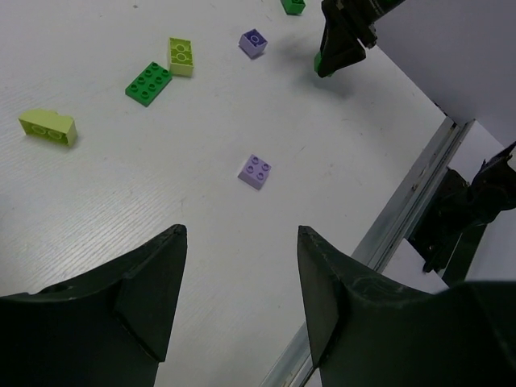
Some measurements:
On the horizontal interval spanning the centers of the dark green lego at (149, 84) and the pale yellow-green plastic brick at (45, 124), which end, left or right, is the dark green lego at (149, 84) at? right
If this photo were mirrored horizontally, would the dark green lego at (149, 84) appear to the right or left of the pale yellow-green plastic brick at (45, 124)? left
